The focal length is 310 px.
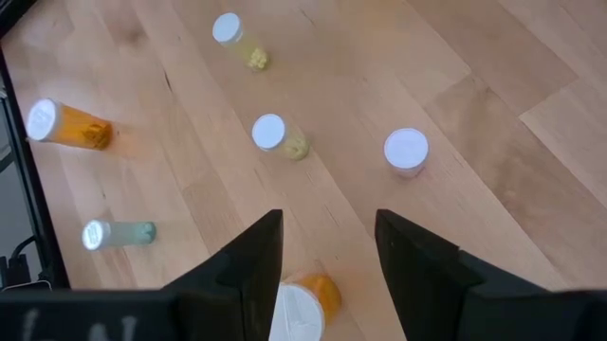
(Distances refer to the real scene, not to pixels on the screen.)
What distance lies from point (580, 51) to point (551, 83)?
29 mm

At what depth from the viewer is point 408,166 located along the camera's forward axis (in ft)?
0.62

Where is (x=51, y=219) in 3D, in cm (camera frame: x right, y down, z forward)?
(-31.7, 6.4, 38.8)

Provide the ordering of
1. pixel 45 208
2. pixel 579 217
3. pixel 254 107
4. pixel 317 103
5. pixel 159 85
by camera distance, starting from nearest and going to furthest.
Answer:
pixel 579 217 → pixel 317 103 → pixel 254 107 → pixel 159 85 → pixel 45 208

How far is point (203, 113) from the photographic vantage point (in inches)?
12.81

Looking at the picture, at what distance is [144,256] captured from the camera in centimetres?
32.3

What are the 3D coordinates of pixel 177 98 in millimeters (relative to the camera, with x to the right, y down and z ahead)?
(-137, -79, 341)

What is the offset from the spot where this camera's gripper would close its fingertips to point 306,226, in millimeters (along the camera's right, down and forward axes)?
(-5, 31, 158)

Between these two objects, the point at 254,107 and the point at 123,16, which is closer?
the point at 254,107

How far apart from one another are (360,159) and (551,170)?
13.4 centimetres

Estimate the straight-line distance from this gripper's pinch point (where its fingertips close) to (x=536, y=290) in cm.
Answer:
6.2

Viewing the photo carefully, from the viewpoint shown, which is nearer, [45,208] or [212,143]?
[212,143]

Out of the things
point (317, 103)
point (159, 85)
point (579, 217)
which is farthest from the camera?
point (159, 85)

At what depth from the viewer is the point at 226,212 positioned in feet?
0.97

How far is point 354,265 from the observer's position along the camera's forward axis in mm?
248

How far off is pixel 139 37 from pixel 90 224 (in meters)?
0.24

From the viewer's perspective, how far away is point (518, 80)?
22.9 cm

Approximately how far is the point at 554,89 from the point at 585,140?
0.04m

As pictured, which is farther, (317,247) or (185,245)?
(185,245)

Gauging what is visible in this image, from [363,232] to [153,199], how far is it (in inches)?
8.91

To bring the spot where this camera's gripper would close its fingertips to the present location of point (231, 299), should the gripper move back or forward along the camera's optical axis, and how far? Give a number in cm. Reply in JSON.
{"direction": "back", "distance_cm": 5.7}

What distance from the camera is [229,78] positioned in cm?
32.1

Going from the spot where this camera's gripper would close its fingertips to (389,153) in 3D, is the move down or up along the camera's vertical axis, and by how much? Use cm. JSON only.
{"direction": "up", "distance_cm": 2.8}

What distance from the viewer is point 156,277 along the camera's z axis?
1.027ft

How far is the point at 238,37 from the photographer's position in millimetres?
254

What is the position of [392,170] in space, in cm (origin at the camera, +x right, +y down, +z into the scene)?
(7.5, 0.1, 25.0)
